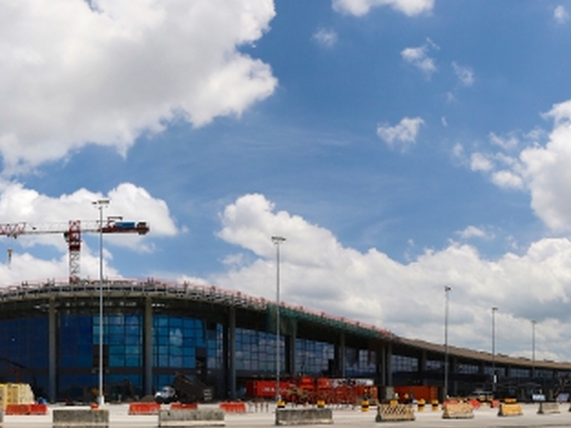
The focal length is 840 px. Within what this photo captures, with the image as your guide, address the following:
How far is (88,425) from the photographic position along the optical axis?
4043 cm

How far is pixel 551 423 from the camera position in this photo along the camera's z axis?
48850 millimetres

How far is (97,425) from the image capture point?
40595 mm

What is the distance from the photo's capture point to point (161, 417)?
42.0 m

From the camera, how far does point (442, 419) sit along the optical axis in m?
53.4

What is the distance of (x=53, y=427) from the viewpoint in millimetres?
40042

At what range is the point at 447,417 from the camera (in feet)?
181

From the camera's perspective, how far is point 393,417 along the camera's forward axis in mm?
48933
